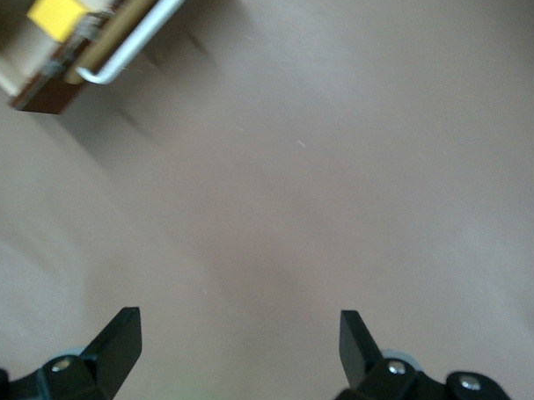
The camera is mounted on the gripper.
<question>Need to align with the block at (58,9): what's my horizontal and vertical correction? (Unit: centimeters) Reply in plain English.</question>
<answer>The move is 23.1 centimeters left and 25.0 centimeters up.</answer>
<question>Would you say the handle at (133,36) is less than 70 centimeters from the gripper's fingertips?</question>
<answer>yes</answer>
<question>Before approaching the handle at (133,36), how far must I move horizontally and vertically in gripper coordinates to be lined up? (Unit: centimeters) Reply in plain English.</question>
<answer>Aligning the claw with the handle at (133,36) in gripper coordinates takes 15.8 centimeters left and 23.1 centimeters up.</answer>
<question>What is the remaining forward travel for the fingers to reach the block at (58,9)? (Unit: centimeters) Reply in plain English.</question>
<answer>That'd be 26.6 centimeters.</answer>
